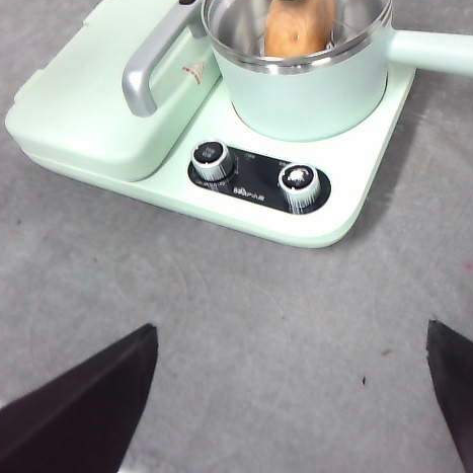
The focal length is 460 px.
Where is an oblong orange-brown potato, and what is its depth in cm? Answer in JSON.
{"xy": [296, 27], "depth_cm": 38.0}
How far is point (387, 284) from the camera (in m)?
0.395
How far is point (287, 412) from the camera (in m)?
0.354
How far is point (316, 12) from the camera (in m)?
0.386
